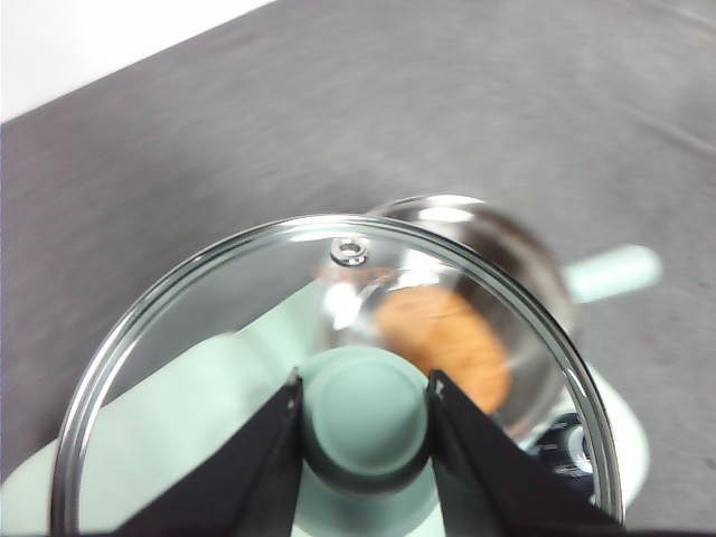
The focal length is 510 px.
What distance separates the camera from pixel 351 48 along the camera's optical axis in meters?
0.560

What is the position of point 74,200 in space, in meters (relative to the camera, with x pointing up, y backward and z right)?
(0.060, -0.447, -0.256)

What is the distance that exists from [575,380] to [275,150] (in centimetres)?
39.5

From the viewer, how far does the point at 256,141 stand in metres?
0.494

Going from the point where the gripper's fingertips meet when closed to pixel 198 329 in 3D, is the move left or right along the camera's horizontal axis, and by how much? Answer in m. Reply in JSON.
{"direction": "left", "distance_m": 0.055}

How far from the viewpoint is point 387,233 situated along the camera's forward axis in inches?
7.08

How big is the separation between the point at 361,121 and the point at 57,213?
0.959ft

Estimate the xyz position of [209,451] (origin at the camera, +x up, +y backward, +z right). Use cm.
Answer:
(-10.6, -29.5, -9.1)

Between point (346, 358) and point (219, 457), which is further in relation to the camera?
point (346, 358)

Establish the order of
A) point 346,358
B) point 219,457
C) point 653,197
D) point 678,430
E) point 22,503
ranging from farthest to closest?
point 653,197 > point 678,430 > point 22,503 > point 346,358 > point 219,457

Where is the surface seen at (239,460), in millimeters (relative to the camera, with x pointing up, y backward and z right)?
(-31, -84, -21)

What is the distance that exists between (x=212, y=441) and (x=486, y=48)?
51.1 centimetres

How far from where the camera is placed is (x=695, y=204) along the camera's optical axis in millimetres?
530

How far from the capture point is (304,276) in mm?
177

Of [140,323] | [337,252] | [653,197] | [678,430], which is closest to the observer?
[140,323]

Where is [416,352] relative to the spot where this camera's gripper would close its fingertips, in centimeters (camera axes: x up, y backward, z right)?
(0.0, -5.5, 1.7)

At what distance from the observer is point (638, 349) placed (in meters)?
0.454

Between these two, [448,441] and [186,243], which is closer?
[448,441]

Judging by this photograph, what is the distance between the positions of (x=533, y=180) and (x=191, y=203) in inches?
13.12

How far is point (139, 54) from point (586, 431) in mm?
538

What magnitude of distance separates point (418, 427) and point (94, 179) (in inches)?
17.63

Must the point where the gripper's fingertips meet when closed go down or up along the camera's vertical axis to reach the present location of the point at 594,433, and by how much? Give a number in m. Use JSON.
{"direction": "down", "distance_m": 0.020}

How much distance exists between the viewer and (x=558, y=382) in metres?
0.164

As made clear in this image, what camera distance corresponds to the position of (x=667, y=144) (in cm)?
55.9

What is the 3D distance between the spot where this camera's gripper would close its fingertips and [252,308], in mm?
63

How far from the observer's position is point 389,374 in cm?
11.3

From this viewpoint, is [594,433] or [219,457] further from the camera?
[594,433]
